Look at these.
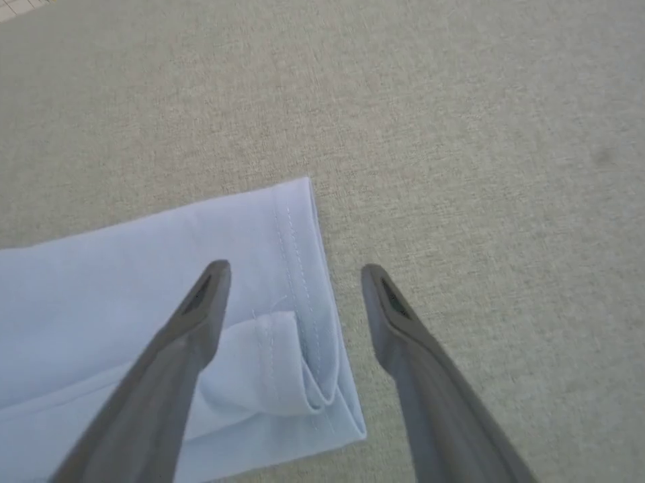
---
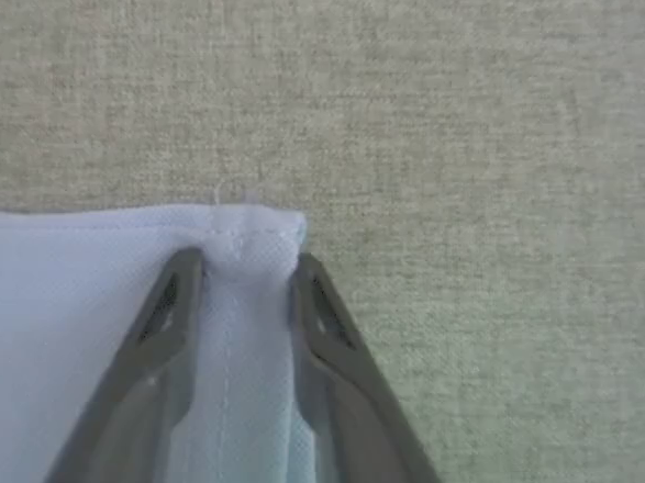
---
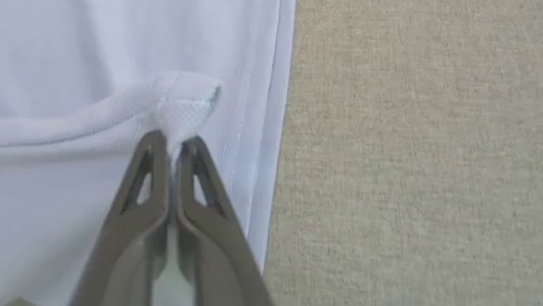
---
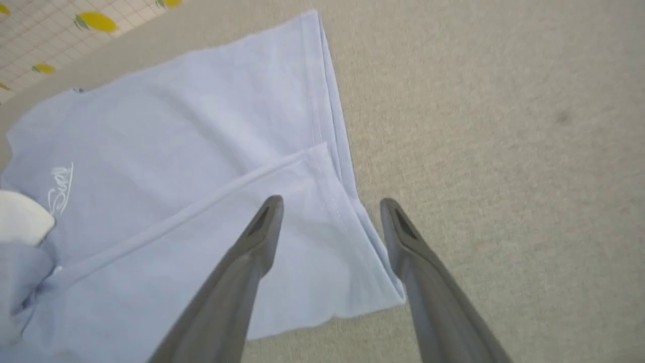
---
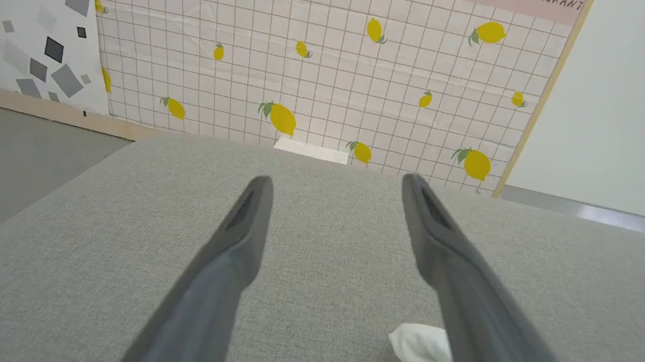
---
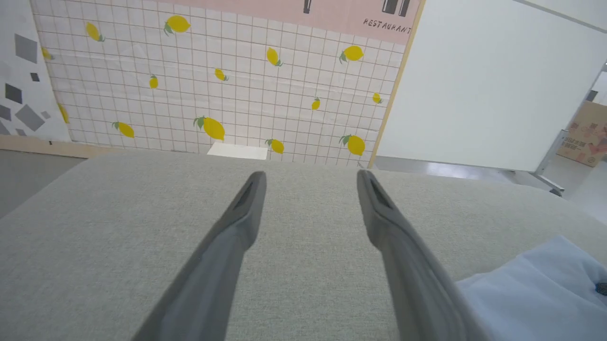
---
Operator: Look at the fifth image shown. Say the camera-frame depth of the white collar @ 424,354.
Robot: ~213 mm
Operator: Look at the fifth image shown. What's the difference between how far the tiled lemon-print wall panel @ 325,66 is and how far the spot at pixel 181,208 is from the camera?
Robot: ~543 mm
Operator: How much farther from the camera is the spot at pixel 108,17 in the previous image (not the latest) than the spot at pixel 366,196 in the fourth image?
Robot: 734 mm
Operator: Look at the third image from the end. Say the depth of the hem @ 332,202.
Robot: ~175 mm
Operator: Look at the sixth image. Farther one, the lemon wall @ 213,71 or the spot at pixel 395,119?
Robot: the spot at pixel 395,119
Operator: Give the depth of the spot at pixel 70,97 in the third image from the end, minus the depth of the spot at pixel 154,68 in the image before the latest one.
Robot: -663 mm
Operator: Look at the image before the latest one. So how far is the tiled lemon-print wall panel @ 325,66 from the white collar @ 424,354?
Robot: ~799 mm
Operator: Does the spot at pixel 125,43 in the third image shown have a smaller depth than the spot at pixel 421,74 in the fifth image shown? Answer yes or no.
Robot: yes
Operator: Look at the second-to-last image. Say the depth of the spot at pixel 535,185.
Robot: ~1164 mm
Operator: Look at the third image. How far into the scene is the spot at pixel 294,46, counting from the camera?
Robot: ~263 mm
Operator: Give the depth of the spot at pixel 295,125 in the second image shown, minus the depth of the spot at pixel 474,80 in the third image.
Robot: -149 mm
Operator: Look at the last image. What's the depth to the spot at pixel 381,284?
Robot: ~245 mm
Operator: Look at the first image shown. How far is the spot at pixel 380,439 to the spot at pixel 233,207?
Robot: ~121 mm
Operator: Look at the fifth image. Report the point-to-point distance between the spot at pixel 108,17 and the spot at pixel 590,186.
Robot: ~1644 mm
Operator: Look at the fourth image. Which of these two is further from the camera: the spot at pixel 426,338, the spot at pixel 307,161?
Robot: the spot at pixel 307,161
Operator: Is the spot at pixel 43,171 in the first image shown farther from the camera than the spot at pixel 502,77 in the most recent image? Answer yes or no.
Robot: no
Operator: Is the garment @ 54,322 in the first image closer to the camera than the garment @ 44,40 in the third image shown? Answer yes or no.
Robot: yes
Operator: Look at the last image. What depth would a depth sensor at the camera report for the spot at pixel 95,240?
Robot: ~248 mm
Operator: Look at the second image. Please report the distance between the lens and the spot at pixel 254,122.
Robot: ~104 mm
